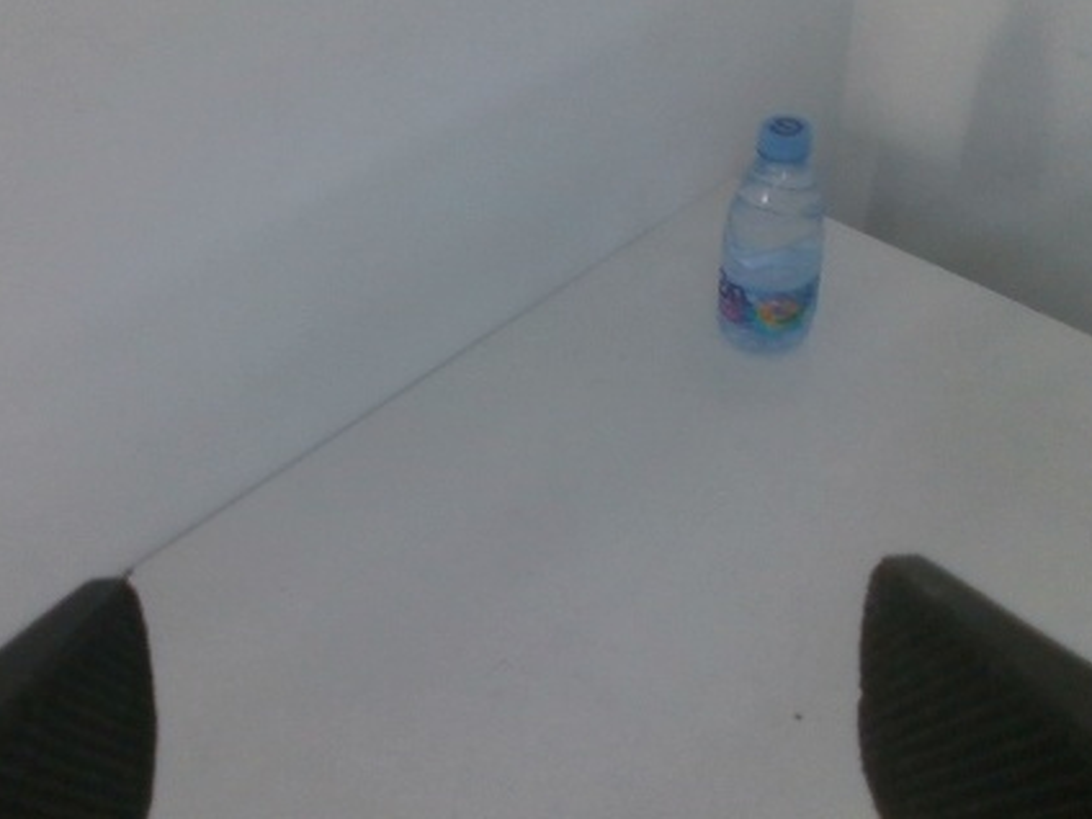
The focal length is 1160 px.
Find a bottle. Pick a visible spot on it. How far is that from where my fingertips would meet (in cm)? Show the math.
Where the fingertips would meet: at (515, 641), depth: about 11.9 cm
Bottle: at (771, 230), depth: about 73.8 cm
Ahead = object depth - fingertip depth = 73.8 - 11.9 = 61.9 cm
Right of the fingertips: about 18.1 cm
Down from the fingertips: about -11.2 cm
Straight-line distance = sqrt(ahead^2 + right^2 + down^2) = sqrt(61.9^2 + 18.1^2 + (-11.2)^2) = 65.5 cm
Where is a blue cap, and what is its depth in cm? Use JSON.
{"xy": [784, 132], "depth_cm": 70.7}
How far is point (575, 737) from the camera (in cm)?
60.8
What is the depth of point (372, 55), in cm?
65.3
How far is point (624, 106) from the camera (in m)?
0.822
